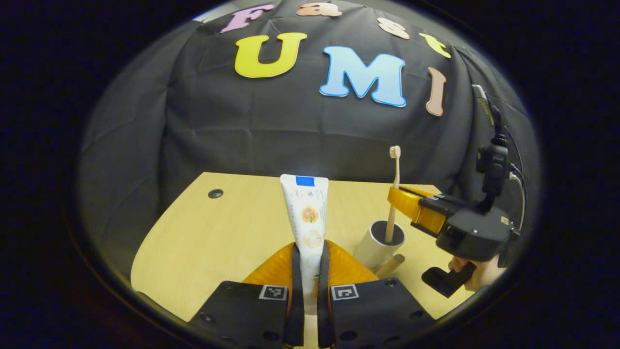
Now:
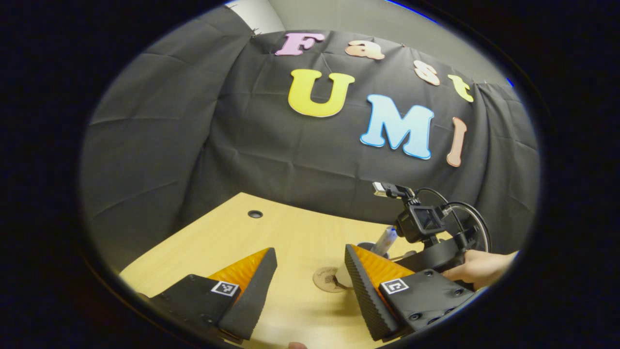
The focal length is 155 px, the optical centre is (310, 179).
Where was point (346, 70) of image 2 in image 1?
[297, 29]
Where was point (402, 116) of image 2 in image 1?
[366, 64]
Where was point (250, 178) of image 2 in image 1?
[211, 155]
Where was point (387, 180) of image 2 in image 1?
[357, 131]
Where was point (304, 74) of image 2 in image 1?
[250, 41]
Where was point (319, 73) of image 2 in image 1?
[267, 37]
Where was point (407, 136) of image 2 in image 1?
[375, 84]
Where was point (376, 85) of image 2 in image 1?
[333, 38]
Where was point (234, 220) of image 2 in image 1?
[197, 205]
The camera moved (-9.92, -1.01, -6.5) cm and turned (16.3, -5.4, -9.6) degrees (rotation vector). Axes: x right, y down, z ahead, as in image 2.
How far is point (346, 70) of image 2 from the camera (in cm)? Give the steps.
Same point in image 1: (297, 29)
Lens distortion: too large to triangulate
Estimated depth ~ 70.5 cm
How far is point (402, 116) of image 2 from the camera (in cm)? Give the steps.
Same point in image 1: (366, 64)
Lens distortion: too large to triangulate
Estimated depth ~ 71.6 cm
